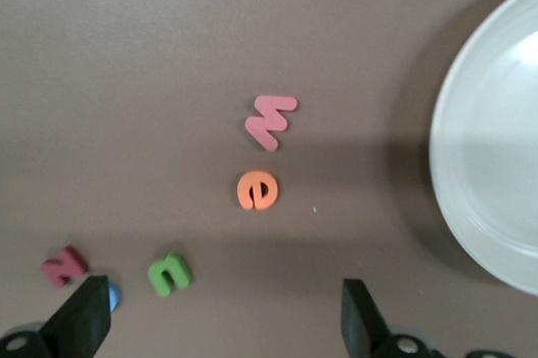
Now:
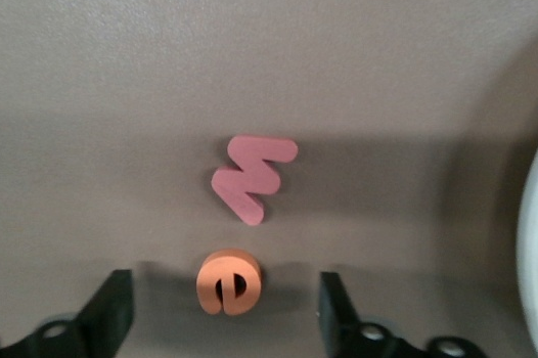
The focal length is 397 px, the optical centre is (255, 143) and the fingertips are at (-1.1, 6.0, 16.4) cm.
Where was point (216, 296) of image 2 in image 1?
[249, 197]
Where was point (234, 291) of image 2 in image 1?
[261, 194]
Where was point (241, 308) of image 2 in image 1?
[266, 204]
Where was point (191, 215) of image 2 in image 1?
[233, 147]
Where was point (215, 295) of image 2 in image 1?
[249, 196]
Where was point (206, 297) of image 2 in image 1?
[243, 198]
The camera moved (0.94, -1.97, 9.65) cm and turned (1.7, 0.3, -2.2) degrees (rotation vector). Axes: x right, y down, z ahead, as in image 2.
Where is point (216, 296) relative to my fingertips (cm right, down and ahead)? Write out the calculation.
Match in image 1: (249, 197)
Lens distortion: small
With the camera's turn undone = (249, 197) rotated by (-1.7, -0.3, 2.2) degrees = (245, 209)
Shift in y = 209 - 296 = -87 px
Pixels from centre = 209 - 143 = 66 px
Depth = (focal length * move down - pixels from centre * move ahead) / shift = (397 * (-1.97) - 66 * 9.65) / (-87) = (-782.09 - 636.9) / (-87) = -1418.99 / (-87) = 16.3 cm
Right of the camera = (x - centre x) * depth / focal length = (216 - 255) * 16.3 / 397 = -1.6 cm
Down from the camera = (y - centre y) * depth / focal length = (296 - 143) * 16.3 / 397 = 6.3 cm
From the fingertips = (right, down, depth) - fingertips = (-1.6, 6.3, 16.3) - (-1.1, 6.0, 16.4) = (-0.5, 0.3, -0.1) cm
Would the fingertips close on that exact spot? yes
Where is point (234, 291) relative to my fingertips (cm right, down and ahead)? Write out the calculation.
Match in image 1: (261, 194)
Lens distortion: small
With the camera's turn undone = (261, 194) rotated by (-1.7, -0.3, 2.2) degrees = (257, 206)
Shift in y = 206 - 291 = -85 px
Pixels from centre = 206 - 143 = 63 px
Depth = (focal length * move down - pixels from centre * move ahead) / shift = (397 * (-1.97) - 63 * 9.65) / (-85) = (-782.09 - 607.95) / (-85) = -1390.04 / (-85) = 16.4 cm
Right of the camera = (x - centre x) * depth / focal length = (234 - 255) * 16.4 / 397 = -0.9 cm
Down from the camera = (y - centre y) * depth / focal length = (291 - 143) * 16.4 / 397 = 6.1 cm
From the fingertips = (right, down, depth) - fingertips = (-0.9, 6.1, 16.4) - (-1.1, 6.0, 16.4) = (0.2, 0.1, 0.0) cm
Would the fingertips close on that exact spot? yes
